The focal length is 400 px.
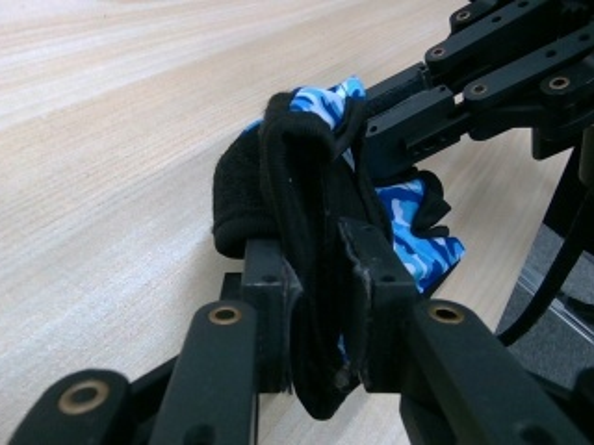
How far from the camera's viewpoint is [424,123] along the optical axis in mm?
142

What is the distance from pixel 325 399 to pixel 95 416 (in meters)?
0.052

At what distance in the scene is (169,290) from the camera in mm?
133

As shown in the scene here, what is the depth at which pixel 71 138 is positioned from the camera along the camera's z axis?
151 mm

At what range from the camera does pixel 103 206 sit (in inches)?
5.54

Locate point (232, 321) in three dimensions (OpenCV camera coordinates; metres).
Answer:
(-0.011, 0.016, 0.066)

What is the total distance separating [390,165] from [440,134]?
20mm

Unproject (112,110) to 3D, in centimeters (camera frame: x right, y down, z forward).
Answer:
(-7.8, -4.7, 16.6)

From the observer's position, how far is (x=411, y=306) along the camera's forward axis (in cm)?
7.3

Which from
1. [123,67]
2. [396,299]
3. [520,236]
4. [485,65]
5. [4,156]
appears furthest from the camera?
[520,236]

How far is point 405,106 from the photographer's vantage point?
0.472ft

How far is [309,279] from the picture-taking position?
0.283ft

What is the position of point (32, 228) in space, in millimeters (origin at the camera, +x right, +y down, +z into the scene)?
(-86, 2, 127)

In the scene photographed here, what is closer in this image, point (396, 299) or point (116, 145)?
point (396, 299)

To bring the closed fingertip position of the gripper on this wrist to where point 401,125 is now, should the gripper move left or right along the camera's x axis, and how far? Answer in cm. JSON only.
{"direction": "right", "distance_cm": 3.2}

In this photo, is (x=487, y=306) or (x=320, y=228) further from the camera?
(x=487, y=306)

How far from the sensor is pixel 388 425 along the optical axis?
0.446ft

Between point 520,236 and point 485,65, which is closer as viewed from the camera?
point 485,65

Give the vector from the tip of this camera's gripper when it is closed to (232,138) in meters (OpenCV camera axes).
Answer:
(-0.034, -0.046, 0.068)

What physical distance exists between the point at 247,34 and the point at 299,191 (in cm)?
17.9

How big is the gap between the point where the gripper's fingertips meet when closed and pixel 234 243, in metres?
0.026

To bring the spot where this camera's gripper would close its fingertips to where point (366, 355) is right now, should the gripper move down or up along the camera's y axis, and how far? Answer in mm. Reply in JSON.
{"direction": "down", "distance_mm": 17}

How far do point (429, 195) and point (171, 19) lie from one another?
165mm

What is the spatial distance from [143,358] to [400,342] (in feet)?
0.267

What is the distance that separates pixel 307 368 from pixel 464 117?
102 mm

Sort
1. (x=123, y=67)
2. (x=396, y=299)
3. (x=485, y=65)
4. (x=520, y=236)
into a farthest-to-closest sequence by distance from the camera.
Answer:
(x=520, y=236), (x=123, y=67), (x=485, y=65), (x=396, y=299)

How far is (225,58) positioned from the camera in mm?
213
